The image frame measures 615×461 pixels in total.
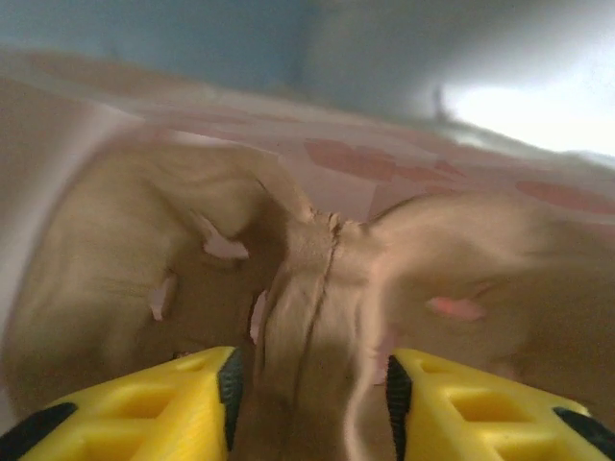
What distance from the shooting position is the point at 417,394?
71mm

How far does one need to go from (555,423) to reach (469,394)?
1.4 centimetres

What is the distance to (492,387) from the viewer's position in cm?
6.9

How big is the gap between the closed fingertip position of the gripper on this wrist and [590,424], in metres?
0.06

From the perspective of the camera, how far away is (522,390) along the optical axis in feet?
0.22

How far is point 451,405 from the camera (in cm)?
6.3

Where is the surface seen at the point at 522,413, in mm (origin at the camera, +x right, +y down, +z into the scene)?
(37, 31, 63)

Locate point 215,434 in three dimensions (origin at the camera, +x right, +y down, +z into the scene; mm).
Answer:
(-19, 42, 76)

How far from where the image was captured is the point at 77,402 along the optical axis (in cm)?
6.4

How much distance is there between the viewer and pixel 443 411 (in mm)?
61

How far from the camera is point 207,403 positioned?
2.75 inches

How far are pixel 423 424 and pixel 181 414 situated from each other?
4.3cm

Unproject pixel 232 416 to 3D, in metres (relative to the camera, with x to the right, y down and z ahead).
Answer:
(-0.018, 0.044, 0.088)

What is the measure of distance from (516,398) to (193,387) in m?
0.06

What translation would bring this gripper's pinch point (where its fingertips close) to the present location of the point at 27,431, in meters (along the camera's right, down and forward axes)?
(-0.044, -0.004, -0.037)

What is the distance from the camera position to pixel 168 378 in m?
0.07

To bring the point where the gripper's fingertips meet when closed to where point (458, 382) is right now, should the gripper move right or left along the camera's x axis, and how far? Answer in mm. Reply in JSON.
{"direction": "right", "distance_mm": 27}

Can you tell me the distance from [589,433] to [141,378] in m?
0.08

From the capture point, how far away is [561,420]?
0.06m
